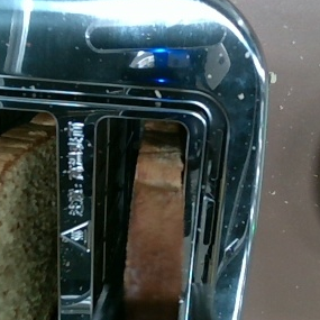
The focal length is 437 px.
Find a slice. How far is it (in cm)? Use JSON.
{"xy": [156, 207], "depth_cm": 15.0}
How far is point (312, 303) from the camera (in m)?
0.411
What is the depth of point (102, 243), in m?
0.191
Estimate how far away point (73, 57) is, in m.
0.160
